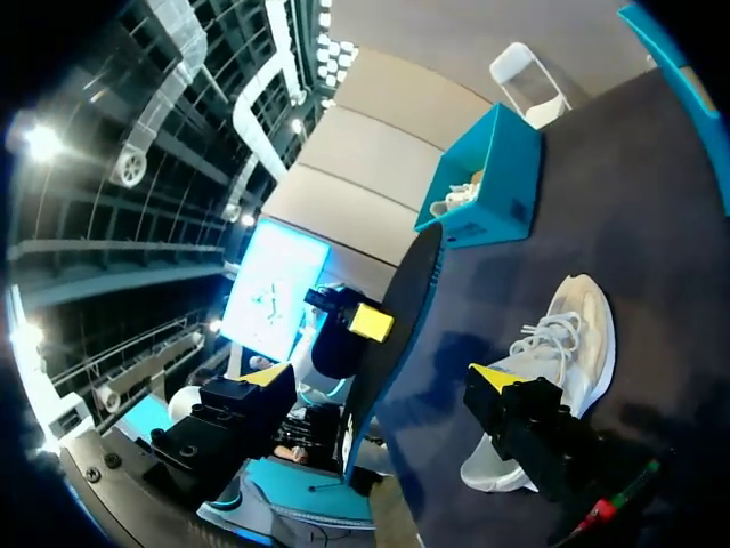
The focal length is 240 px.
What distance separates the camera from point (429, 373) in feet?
1.93

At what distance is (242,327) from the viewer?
67.05 inches

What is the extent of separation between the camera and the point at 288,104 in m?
4.68

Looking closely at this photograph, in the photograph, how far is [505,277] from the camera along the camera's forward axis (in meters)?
0.45

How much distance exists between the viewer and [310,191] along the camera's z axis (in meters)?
2.01

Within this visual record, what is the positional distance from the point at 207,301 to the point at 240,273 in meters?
5.44

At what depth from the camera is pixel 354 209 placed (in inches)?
82.36

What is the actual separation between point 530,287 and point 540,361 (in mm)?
222

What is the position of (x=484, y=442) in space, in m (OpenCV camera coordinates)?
(0.126, 0.198, 0.226)

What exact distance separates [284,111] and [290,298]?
580.4 cm

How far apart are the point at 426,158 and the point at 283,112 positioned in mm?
5046

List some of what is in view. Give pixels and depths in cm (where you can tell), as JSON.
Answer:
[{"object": "insole", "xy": [399, 308]}, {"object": "shoe", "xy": [549, 354], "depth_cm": 19.1}]

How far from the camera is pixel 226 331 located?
5.473 feet

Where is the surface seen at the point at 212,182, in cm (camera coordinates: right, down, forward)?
(-405.6, -237.3, 437.4)

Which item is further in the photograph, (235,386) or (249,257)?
(249,257)

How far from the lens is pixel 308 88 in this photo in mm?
4539

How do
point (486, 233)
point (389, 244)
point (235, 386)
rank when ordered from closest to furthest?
point (235, 386) → point (486, 233) → point (389, 244)

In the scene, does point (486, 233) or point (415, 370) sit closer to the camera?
point (486, 233)
